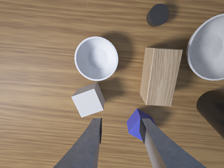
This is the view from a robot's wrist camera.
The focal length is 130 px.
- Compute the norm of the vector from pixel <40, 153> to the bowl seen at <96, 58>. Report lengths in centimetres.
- Straight line: 29.2 centimetres.
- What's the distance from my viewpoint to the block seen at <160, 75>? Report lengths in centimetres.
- 21.6 centimetres.
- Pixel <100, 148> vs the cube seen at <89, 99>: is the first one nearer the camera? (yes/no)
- No.
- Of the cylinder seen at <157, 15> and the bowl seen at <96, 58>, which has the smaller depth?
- It looks like the cylinder is nearer.
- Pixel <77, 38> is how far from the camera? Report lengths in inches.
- Depth: 10.1 inches.
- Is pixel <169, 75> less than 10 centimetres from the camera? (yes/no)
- No.
